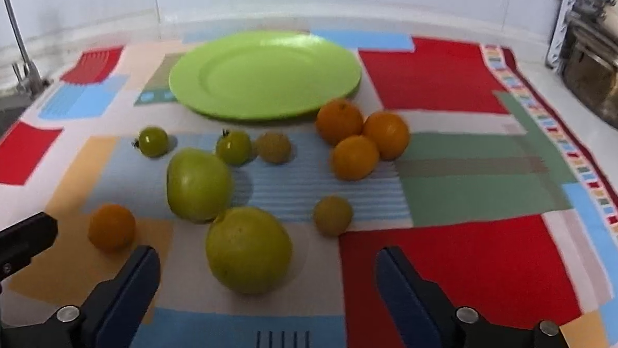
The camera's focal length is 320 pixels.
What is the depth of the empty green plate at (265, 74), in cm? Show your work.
True size ≈ 21.4 cm
Edge pixels: (168, 77), (361, 77)
Apparent size = 361 − 168 = 193 px
Depth = focal length × true size ÷ apparent size = 320 × 21.4 ÷ 193 = 35.5 cm
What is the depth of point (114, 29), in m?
0.456
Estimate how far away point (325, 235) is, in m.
0.205
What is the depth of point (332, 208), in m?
0.198
